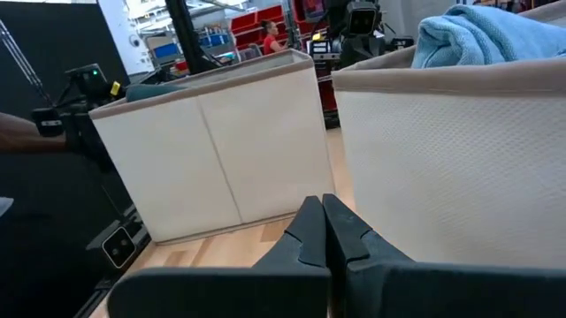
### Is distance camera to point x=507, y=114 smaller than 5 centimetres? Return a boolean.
False

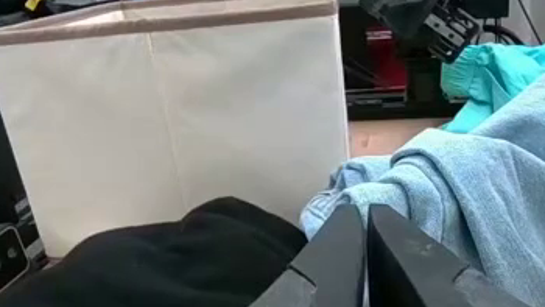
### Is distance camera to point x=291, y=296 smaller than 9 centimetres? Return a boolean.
True

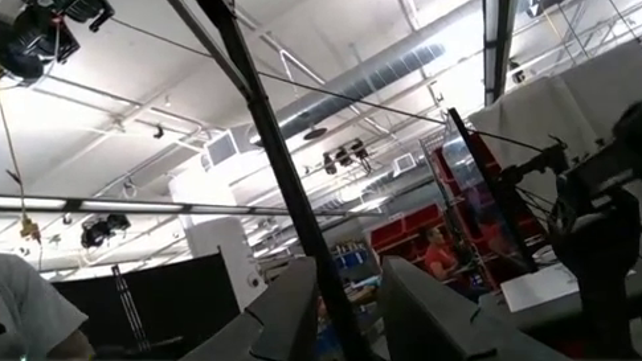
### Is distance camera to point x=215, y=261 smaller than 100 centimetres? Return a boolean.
False

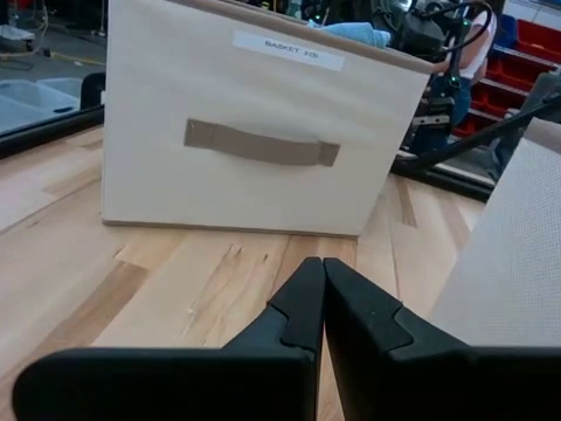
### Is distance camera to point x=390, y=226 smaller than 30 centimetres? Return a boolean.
False

